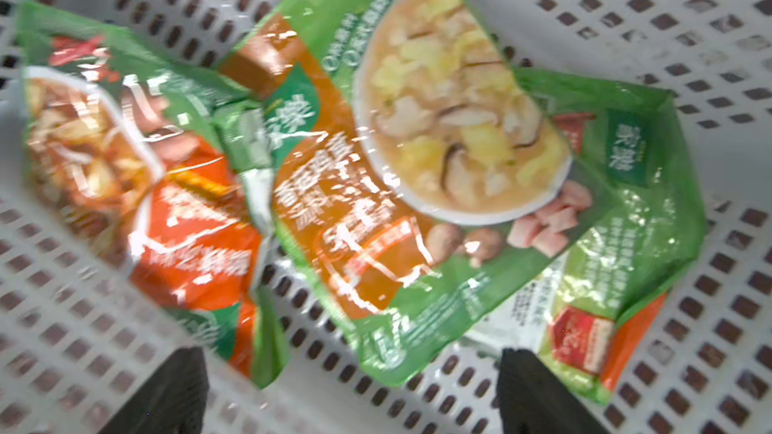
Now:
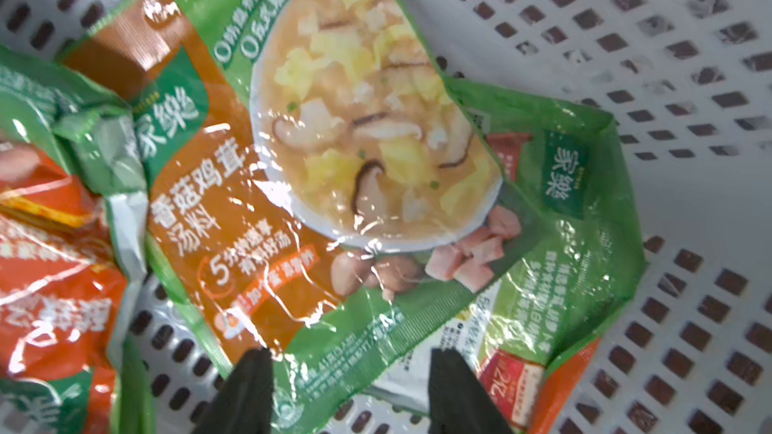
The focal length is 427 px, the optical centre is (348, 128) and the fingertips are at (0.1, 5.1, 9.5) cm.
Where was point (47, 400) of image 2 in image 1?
[208, 326]
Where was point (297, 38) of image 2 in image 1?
[389, 48]
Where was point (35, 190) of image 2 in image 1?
[195, 166]
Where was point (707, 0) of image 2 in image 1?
out of view
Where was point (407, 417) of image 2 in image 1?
[490, 363]
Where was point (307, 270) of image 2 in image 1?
[405, 238]
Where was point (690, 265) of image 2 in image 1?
[756, 220]
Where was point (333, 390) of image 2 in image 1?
[430, 339]
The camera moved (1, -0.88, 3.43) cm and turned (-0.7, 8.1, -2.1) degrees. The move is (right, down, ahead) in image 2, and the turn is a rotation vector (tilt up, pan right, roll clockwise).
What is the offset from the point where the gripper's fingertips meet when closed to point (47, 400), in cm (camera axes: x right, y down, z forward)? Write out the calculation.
Match in image 1: (208, 326)
Lens distortion: small
Corrected for the turn = (208, 326) rotated by (0.7, -8.1, 2.1) degrees = (131, 325)
Shift in x = 131 - 47 = 84 px
Pixels from centre = 131 - 348 = -217 px
Depth = (focal length × move right - pixels from centre × move ahead) / shift = (427 × 1 - (-217) × 3.43) / 84 = (427 - (-744.31)) / 84 = 1171.31 / 84 = 13.9 cm
Right of the camera ≈ -9.8 cm
Down from the camera ≈ 8.3 cm
Offset = (right, down, depth) - fingertips = (-9.8, 8.3, 13.9) - (0.1, 5.1, 9.5) = (-9.9, 3.2, 4.4) cm
Is that point where the fingertips would close? no
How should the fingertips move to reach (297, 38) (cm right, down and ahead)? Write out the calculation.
Match in image 1: (389, 48)
Lens distortion: small
Corrected for the turn = (389, 48) rotated by (0.7, -8.1, 2.1) degrees = (332, 43)
Shift in x = 332 - 297 = 35 px
Pixels from centre = 332 - 348 = -16 px
Depth = (focal length × move right - pixels from centre × move ahead) / shift = (427 × 1 - (-16) × 3.43) / 35 = (427 - (-54.88)) / 35 = 481.88 / 35 = 13.8 cm
Right of the camera ≈ -1.7 cm
Down from the camera ≈ -2.7 cm
Offset = (right, down, depth) - fingertips = (-1.7, -2.7, 13.8) - (0.1, 5.1, 9.5) = (-1.8, -7.8, 4.3) cm
Is that point where the fingertips would close? no
